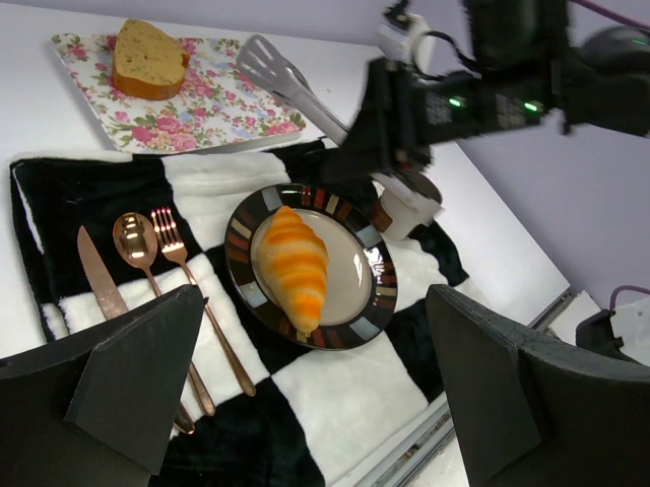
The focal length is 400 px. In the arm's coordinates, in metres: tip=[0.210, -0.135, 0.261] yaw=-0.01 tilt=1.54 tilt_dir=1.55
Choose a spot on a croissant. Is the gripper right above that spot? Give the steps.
Croissant: at (291, 256)
Where the gripper would land: (186, 430)
Error right in the image: about 0.065 m
Error up in the image: about 0.170 m
Image right, in the arm's axes = (cos(yaw), sin(yaw)) = (cos(-0.01), sin(-0.01)) = (1.000, -0.010)
Image up, in the arm's axes = (-sin(yaw), cos(yaw)) = (0.010, 1.000)
Move = error right * image right + error up * image up = 0.065 * (1.000, -0.010) + 0.170 * (0.010, 1.000) = (0.067, 0.169) m
New position = tip + move = (0.210, -0.135) + (0.067, 0.169) = (0.277, 0.034) m
Length of the move = sqrt(0.067^2 + 0.169^2) = 0.182 m
Lined up (within 0.02 m)? 0.182 >= 0.02, so no
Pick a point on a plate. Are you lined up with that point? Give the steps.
Plate: at (362, 279)
Where the gripper would land: (186, 430)
Error right in the image: about 0.177 m
Error up in the image: about 0.197 m
Image right, in the arm's axes = (cos(yaw), sin(yaw)) = (cos(-0.01), sin(-0.01)) = (1.000, -0.010)
Image up, in the arm's axes = (-sin(yaw), cos(yaw)) = (0.010, 1.000)
Move = error right * image right + error up * image up = 0.177 * (1.000, -0.010) + 0.197 * (0.010, 1.000) = (0.179, 0.195) m
New position = tip + move = (0.210, -0.135) + (0.179, 0.195) = (0.389, 0.060) m
Length of the move = sqrt(0.179^2 + 0.195^2) = 0.265 m
Lined up (within 0.02 m)? 0.265 >= 0.02, so no
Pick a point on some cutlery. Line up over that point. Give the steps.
Cutlery: at (170, 240)
Where the gripper would land: (186, 430)
Error right in the image: about -0.054 m
Error up in the image: about 0.179 m
Image right, in the arm's axes = (cos(yaw), sin(yaw)) = (cos(-0.01), sin(-0.01)) = (1.000, -0.010)
Image up, in the arm's axes = (-sin(yaw), cos(yaw)) = (0.010, 1.000)
Move = error right * image right + error up * image up = -0.054 * (1.000, -0.010) + 0.179 * (0.010, 1.000) = (-0.052, 0.180) m
New position = tip + move = (0.210, -0.135) + (-0.052, 0.180) = (0.158, 0.045) m
Length of the move = sqrt((-0.052)^2 + 0.180^2) = 0.187 m
Lined up to begin with (within 0.02 m)? 0.187 >= 0.02, so no
